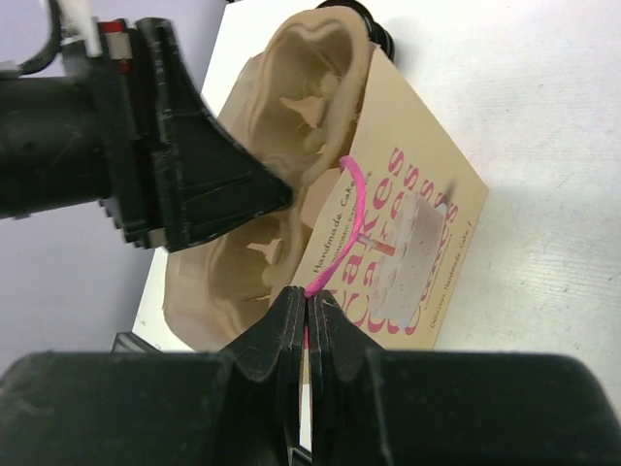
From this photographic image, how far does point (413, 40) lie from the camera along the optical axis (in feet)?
1.689

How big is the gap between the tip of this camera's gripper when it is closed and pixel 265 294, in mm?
129

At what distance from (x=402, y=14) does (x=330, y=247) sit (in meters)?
0.451

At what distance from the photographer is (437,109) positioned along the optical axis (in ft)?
1.561

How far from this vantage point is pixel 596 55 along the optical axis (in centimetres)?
38.6

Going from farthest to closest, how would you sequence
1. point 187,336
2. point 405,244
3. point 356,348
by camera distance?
point 405,244, point 187,336, point 356,348

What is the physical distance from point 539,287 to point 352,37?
307mm

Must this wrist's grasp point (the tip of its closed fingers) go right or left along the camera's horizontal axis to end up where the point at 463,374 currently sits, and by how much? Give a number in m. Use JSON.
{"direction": "right", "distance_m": 0.016}

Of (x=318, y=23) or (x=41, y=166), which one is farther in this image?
(x=318, y=23)

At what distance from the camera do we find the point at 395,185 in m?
0.276

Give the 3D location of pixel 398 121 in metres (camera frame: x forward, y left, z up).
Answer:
(0.252, -0.059, 0.072)

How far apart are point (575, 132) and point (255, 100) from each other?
1.079 feet

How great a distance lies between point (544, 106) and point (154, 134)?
1.343ft

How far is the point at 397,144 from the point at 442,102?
0.848 feet

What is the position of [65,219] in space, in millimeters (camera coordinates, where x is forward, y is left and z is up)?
(669, 430, 21)

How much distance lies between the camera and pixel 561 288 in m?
0.362

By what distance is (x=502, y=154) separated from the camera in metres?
0.419

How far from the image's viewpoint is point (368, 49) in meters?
0.204

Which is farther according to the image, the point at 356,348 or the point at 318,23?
the point at 318,23

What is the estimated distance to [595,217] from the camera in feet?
1.174

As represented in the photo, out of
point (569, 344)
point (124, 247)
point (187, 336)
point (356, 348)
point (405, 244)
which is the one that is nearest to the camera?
point (356, 348)

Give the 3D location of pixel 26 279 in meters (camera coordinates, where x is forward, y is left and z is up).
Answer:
(0.639, 0.477, -0.080)

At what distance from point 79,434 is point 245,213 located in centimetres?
18.9

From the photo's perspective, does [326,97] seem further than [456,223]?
No

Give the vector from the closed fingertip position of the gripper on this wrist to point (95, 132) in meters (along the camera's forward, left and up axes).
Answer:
(0.008, 0.086, 0.060)

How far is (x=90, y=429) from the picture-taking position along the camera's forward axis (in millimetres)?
29

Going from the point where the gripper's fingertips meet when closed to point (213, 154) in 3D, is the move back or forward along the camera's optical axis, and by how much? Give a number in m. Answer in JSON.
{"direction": "forward", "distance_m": 0.043}
